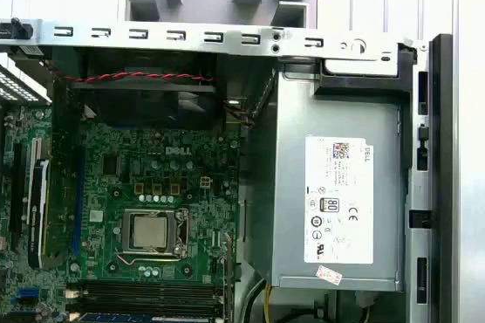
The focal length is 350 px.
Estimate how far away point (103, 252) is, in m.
0.350
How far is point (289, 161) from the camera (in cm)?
21.4
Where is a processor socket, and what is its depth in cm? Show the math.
Pixel: (152, 232)
Endpoints: (122, 233), (187, 233)
Span in the image = 187 − 122 = 65 px
Physical span ≈ 6.5 cm
Distance from the camera = focal length × physical span / span in the image = 350 × 6.5 / 65 = 35.0 cm
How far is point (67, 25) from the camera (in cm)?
19.9
